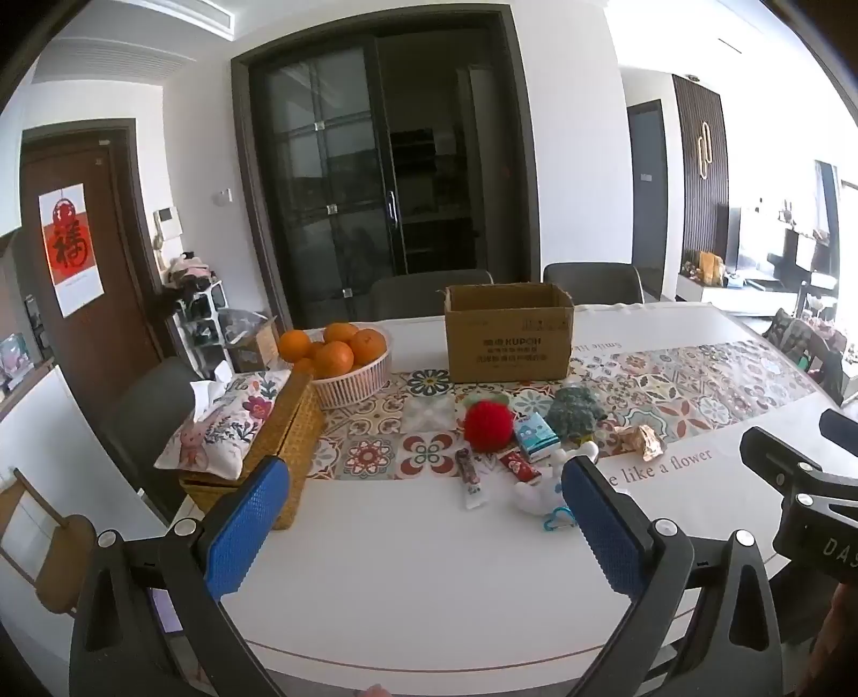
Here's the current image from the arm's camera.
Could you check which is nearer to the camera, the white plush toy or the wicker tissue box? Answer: The white plush toy is closest.
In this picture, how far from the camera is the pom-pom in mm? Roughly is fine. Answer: Somewhere near 457mm.
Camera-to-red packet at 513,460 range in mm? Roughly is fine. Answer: 429mm.
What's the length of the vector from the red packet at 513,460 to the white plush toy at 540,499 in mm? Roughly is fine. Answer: Just about 83mm.
